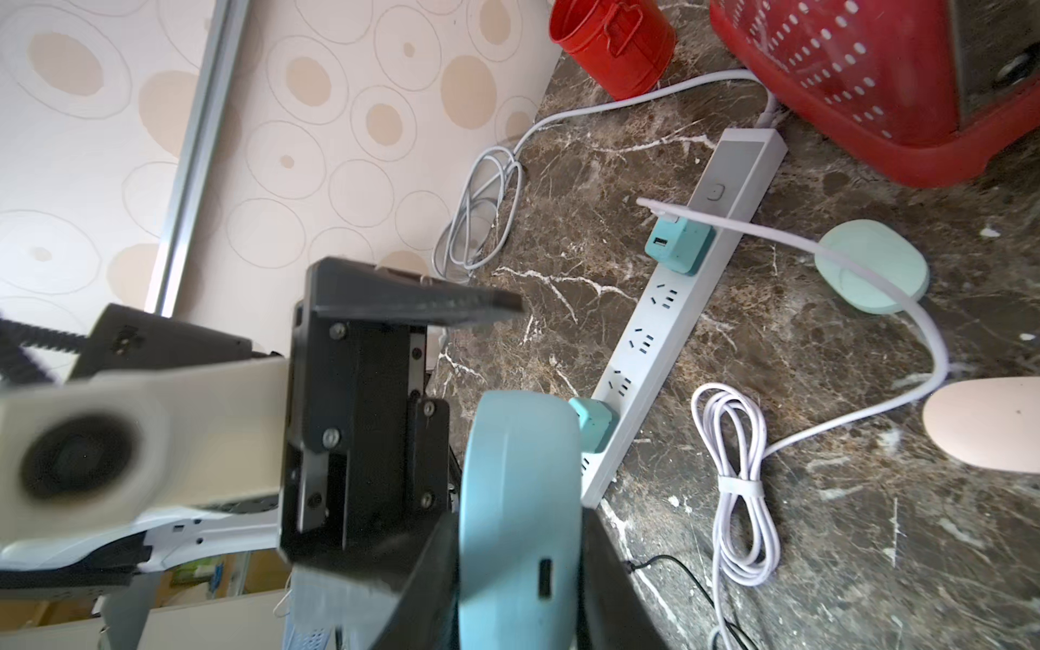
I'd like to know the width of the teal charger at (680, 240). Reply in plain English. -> Just about 50 millimetres.
